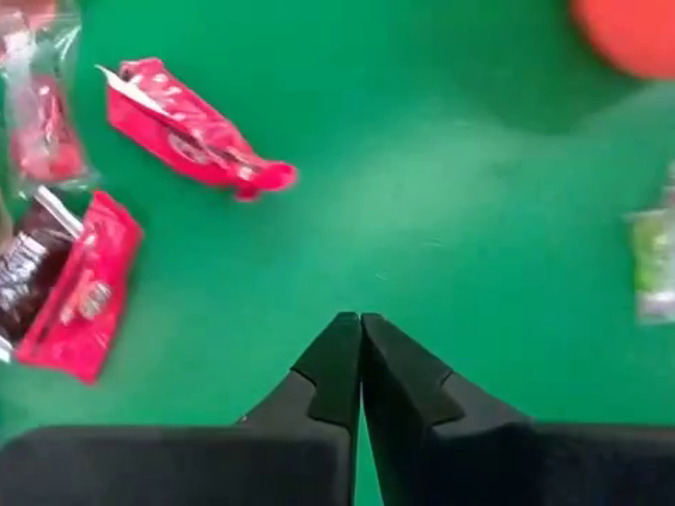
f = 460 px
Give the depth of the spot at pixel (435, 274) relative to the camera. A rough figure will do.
approx. 0.24 m
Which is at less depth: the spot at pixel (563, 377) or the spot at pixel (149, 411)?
the spot at pixel (149, 411)
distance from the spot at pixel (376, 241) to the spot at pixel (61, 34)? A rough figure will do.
approx. 0.17 m
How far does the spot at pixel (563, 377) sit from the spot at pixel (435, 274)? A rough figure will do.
approx. 0.11 m
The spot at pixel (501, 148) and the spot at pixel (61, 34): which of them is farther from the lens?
the spot at pixel (501, 148)
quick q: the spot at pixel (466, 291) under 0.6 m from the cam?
yes
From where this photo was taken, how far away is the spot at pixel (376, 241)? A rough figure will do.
approx. 0.23 m
